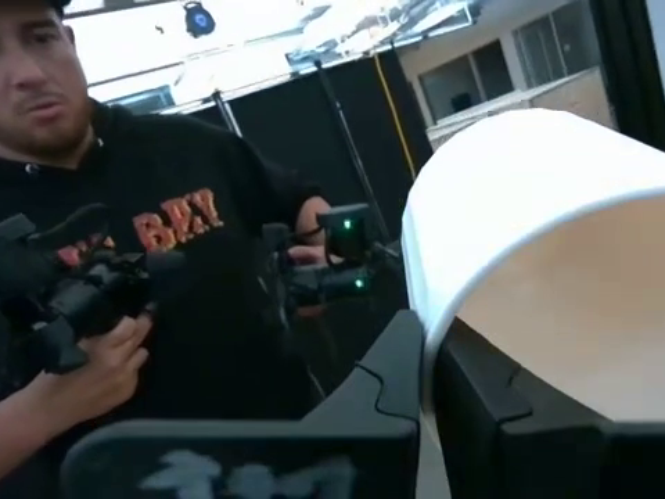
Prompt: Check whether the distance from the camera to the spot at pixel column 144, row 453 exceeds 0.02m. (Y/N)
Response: Y

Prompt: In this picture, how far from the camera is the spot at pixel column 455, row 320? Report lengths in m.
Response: 0.092m

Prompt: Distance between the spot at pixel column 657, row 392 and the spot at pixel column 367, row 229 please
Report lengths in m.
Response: 0.463m

